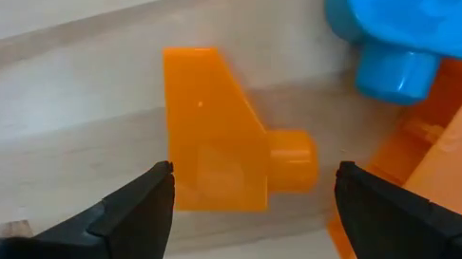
Left/right offset of the orange block at x=217, y=153 with respect to the end effector? Measure in cm. Digits only. Use signs: + is right.
Answer: -1.4
What's the left-right, up-down, front-back correction to get the jaws on the blue block at x=424, y=13? Measure in cm. Digits only. Count right and up and forward as positive.
Answer: [+5.4, +5.5, +0.9]
How far to go forward till I'm level with the orange block at x=217, y=153? Measure in cm. Digits only.
Answer: 0.6
